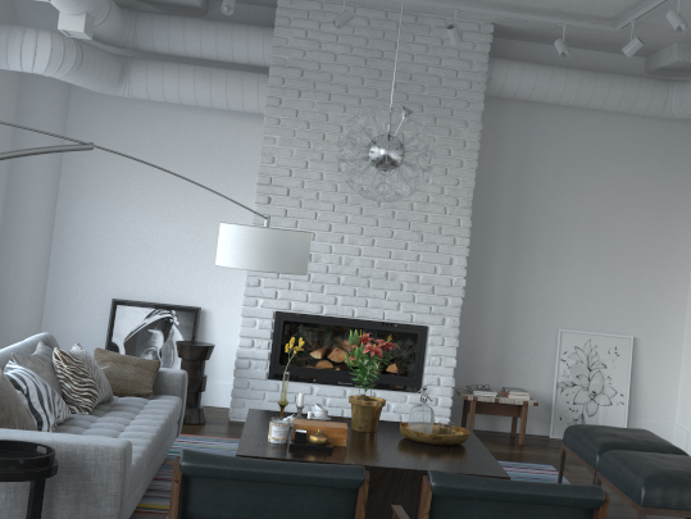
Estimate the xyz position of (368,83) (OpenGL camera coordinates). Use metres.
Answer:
(0.17, 1.34, -8.62)

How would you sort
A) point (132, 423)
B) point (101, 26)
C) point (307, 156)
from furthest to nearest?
1. point (307, 156)
2. point (101, 26)
3. point (132, 423)

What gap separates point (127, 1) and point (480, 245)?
3371mm

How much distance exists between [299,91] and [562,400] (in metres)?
3.29

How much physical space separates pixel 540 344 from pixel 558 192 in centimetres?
126

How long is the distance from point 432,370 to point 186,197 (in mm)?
2395

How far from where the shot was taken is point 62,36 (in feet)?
25.9

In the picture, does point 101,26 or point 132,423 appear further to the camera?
point 101,26

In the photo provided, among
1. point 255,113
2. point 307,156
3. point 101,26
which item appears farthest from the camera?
point 255,113

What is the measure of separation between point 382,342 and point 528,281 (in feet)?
10.8

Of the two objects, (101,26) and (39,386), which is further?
(101,26)

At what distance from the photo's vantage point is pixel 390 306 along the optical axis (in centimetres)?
867

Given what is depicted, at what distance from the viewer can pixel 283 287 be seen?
8.64 m

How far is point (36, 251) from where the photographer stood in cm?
899

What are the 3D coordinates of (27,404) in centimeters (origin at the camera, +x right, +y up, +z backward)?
(-147, -67, -550)

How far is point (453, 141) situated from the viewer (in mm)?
8664

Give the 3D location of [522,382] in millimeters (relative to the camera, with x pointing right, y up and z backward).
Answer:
(1456, -1013, -9333)

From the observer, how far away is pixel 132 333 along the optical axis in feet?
29.9

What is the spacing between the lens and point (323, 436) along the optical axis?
5714 mm

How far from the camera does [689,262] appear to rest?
9362 millimetres

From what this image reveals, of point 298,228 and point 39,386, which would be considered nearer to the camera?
point 39,386

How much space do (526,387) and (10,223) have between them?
13.9ft

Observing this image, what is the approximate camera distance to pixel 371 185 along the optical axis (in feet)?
20.6
